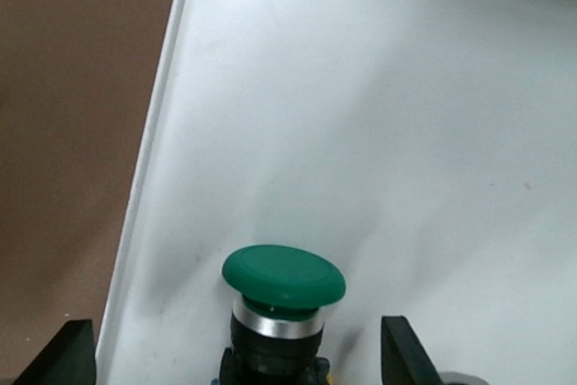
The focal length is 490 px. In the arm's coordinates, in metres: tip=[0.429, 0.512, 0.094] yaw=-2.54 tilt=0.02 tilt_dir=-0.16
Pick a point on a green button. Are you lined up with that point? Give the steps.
Green button: pixel (283, 282)
Where the gripper would land: (238, 328)
Error right in the picture ≈ 0.015 m
Error up in the picture ≈ 0.022 m
Picture right, in the arm's axes = (cos(yaw), sin(yaw)) = (cos(-2.54), sin(-2.54)) = (-0.824, -0.566)
Picture up, in the arm's axes = (-sin(yaw), cos(yaw)) = (0.566, -0.824)
Move = error right × picture right + error up × picture up = 0.015 × (-0.824, -0.566) + 0.022 × (0.566, -0.824) = (0.000, -0.027) m
New position = tip + move = (0.429, 0.512) + (0.000, -0.027) = (0.429, 0.485) m
Distance to move = √(0.000² + (-0.027)²) = 0.027 m
Lined up (within 0.02 m)? 0.027 ≥ 0.02, so no
